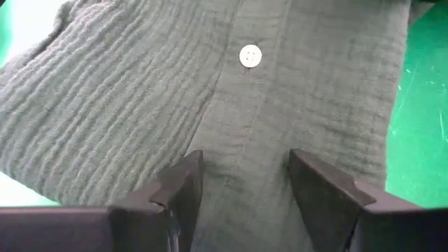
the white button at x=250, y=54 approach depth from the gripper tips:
2.6 cm
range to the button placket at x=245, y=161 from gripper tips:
0.7 cm
